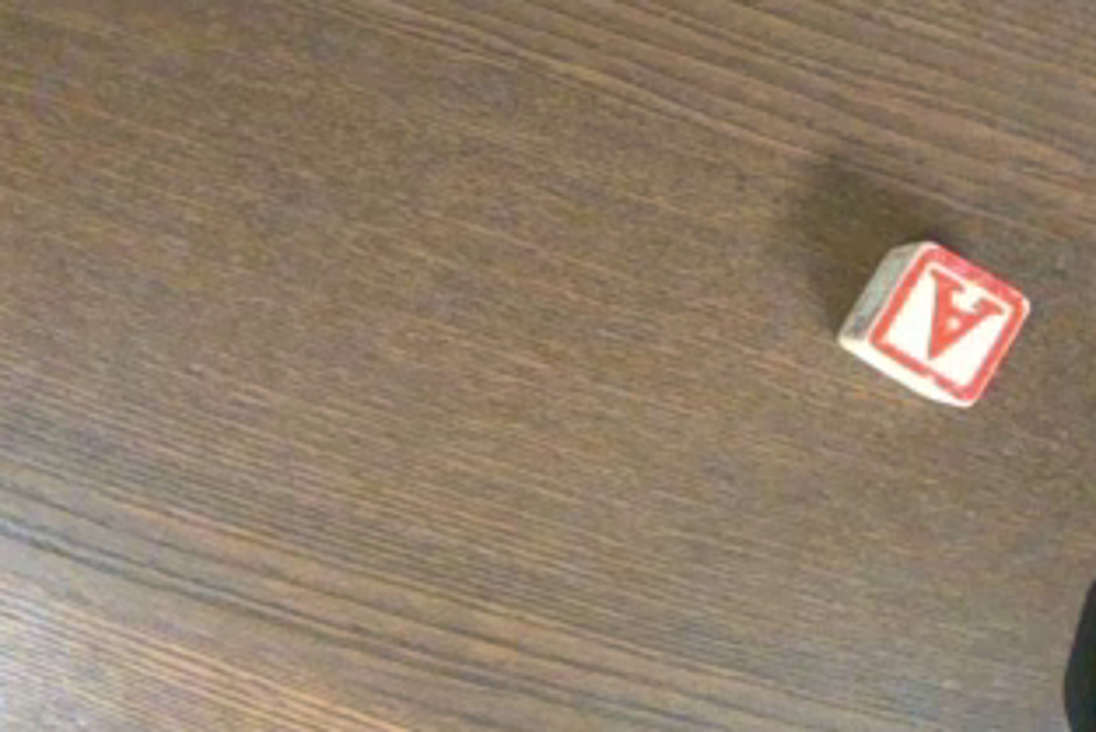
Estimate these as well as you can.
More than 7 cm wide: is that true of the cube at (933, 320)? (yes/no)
No
